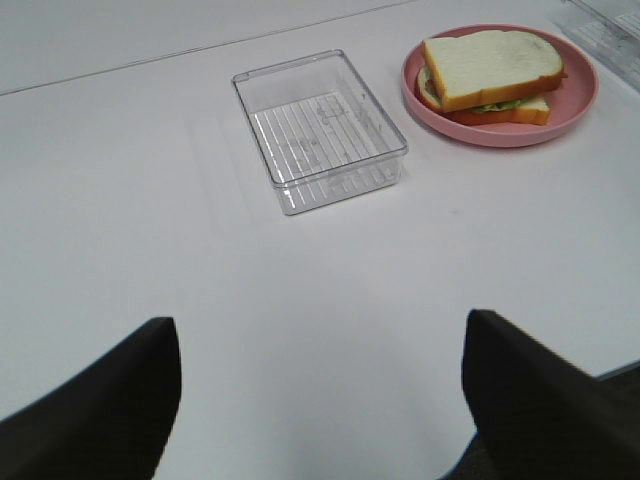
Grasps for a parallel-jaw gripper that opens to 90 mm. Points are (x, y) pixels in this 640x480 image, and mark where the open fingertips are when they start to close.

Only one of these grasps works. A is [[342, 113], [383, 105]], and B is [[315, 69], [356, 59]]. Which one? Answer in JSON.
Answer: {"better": "A", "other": "slips"}

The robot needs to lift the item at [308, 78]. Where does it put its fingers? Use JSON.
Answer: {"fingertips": [[337, 108], [381, 98]]}

